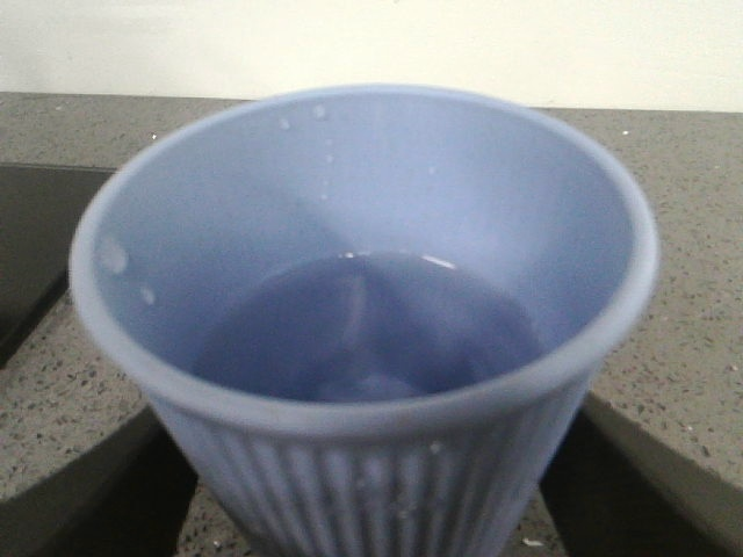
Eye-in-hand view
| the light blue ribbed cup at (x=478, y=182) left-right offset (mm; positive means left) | -19 |
